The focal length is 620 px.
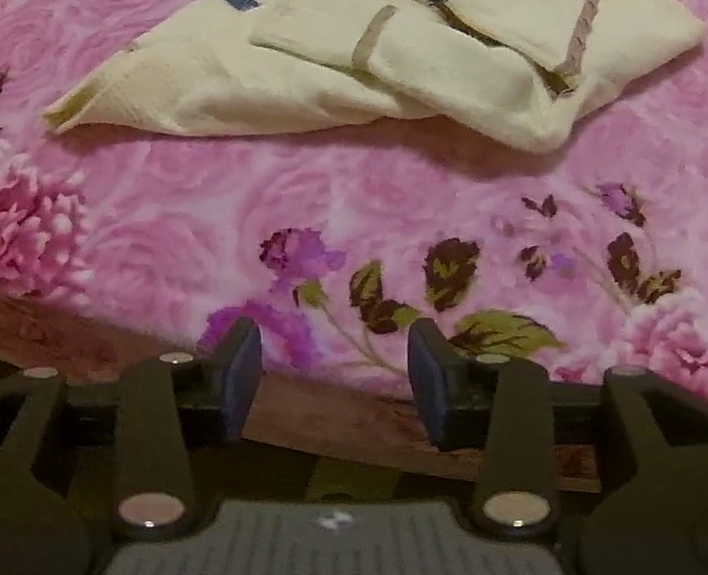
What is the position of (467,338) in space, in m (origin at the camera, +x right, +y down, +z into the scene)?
(0.083, 0.038, 0.441)

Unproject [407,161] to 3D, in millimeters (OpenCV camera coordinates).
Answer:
(44, -102, 485)

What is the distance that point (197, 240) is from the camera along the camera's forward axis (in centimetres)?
46.6

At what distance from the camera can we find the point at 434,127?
0.494m

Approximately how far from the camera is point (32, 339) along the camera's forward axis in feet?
1.690

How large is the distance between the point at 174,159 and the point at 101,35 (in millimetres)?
187

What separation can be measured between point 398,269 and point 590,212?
6.58 inches

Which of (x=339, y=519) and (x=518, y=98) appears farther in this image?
(x=518, y=98)

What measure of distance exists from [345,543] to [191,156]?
469mm

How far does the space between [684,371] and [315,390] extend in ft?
0.947

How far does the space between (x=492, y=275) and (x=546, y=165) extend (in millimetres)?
111

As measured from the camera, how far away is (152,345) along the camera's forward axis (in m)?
0.457

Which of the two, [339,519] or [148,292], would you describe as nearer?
[339,519]

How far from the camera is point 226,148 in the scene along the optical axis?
0.491 metres

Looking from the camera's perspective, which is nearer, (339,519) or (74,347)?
(339,519)

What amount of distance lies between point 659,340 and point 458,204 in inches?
7.72

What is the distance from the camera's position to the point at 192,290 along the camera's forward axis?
45.5cm

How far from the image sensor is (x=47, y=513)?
60mm

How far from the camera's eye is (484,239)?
0.463m

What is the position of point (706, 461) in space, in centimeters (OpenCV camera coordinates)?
(4.5, 2.4, 6.8)

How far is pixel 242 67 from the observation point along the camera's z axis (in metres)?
0.502
